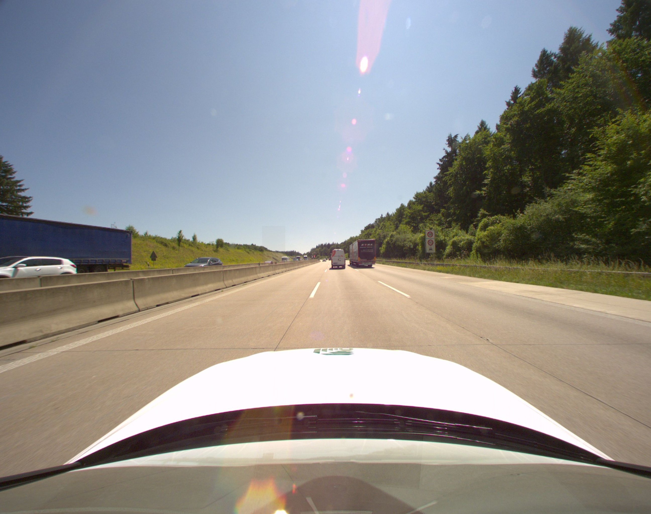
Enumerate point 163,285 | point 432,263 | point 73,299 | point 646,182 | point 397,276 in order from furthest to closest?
point 432,263
point 397,276
point 646,182
point 163,285
point 73,299

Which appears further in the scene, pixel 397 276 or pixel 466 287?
pixel 397 276

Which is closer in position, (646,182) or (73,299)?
(73,299)

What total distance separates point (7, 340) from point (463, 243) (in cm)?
3203

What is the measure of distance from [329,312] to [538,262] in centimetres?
1390

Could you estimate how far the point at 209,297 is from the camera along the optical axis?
33.6ft

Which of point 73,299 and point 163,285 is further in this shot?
point 163,285

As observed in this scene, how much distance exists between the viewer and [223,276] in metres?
13.5

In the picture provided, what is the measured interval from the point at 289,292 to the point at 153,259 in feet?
110

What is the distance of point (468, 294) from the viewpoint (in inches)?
380

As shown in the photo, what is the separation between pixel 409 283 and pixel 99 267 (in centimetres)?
1910

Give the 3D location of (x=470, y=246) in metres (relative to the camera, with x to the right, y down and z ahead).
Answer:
(15.91, -1.07, 27.71)

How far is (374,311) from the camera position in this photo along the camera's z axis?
22.7 ft

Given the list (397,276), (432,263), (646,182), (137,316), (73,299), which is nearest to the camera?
(73,299)

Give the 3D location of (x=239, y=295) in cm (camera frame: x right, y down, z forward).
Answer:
(-397, 172, 1067)

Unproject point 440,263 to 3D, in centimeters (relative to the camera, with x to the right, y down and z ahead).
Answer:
(1199, 86, 2637)

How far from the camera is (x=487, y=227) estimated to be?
82.4 feet

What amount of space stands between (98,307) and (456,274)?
20163mm

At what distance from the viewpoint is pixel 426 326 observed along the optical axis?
5248mm

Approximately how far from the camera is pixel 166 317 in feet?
21.7

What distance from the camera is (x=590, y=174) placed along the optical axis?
12.9 meters

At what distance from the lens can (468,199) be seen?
50009 millimetres

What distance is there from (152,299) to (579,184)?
825 inches
